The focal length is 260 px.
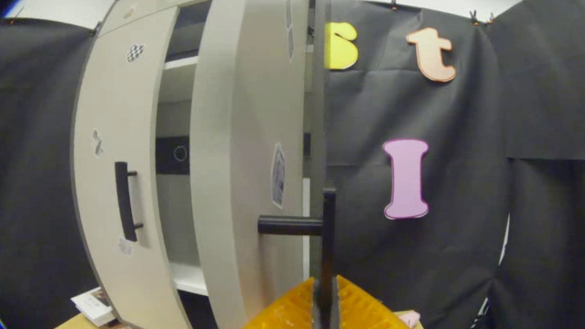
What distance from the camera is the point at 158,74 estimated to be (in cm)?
36.4

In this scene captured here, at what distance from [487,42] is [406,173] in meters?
0.827

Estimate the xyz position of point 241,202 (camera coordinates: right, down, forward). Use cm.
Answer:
(-2.1, 1.7, 9.8)

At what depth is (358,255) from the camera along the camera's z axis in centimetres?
84.3

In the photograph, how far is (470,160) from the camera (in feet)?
2.552

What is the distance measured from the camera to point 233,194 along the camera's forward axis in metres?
0.090

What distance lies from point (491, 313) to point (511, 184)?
681 mm

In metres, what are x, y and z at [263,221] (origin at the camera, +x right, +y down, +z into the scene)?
(-0.015, 0.031, 0.119)

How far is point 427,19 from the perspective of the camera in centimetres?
81.7

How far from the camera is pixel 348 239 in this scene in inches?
33.33

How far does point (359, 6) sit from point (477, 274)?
4.595 ft

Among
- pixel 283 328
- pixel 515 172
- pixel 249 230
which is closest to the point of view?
pixel 283 328

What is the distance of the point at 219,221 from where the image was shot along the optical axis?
88 mm

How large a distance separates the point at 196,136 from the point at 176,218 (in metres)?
0.740

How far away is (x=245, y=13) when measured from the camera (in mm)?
84

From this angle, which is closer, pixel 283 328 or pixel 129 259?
pixel 283 328

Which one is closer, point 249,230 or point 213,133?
point 213,133

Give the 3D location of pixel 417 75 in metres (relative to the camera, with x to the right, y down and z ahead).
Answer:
(0.453, -0.391, 0.812)

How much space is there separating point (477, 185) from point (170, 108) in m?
1.091

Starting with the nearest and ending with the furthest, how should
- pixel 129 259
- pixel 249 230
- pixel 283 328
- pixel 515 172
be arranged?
pixel 283 328 < pixel 249 230 < pixel 129 259 < pixel 515 172

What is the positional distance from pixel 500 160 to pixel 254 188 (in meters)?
1.035

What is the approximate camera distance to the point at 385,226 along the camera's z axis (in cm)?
83.0

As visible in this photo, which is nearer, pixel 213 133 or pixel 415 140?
pixel 213 133
